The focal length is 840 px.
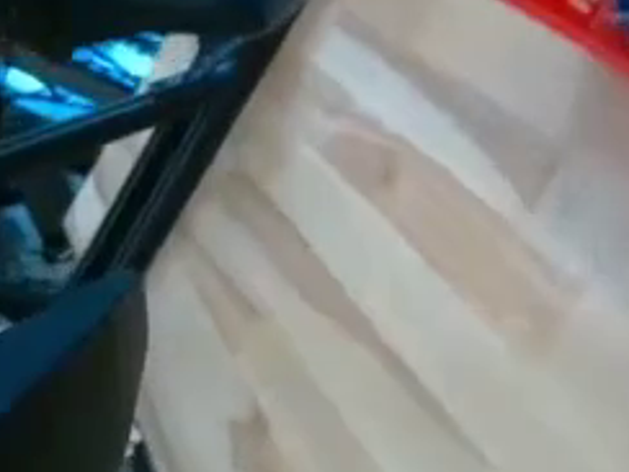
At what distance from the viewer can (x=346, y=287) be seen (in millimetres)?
473

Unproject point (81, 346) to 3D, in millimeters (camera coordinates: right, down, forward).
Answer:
(-23, 11, 85)

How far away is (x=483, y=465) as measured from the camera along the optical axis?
36.9cm

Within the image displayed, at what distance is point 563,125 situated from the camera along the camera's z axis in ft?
1.271

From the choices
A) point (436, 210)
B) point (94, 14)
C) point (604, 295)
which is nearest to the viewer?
point (94, 14)

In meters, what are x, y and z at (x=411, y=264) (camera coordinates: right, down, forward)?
(0.051, 0.014, 0.438)

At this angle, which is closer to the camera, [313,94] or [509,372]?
[509,372]

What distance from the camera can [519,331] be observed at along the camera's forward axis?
0.375 metres

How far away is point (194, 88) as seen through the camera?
60.4 cm

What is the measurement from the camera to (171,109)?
1.985 ft

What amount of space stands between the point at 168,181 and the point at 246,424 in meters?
0.212

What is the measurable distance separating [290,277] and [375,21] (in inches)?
6.68

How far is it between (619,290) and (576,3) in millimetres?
134

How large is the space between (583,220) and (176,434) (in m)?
0.315

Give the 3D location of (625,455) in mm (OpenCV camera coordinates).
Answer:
(118, 83, 321)

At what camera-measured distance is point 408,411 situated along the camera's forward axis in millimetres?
411

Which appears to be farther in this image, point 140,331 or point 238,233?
point 238,233

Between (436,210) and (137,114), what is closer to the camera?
(436,210)

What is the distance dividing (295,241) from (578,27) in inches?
9.57

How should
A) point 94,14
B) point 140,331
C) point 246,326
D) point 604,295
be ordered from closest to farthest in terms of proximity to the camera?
1. point 140,331
2. point 94,14
3. point 604,295
4. point 246,326

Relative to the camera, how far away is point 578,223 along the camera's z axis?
0.366 m

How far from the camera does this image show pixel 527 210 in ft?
1.277

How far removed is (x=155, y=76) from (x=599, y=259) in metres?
0.380
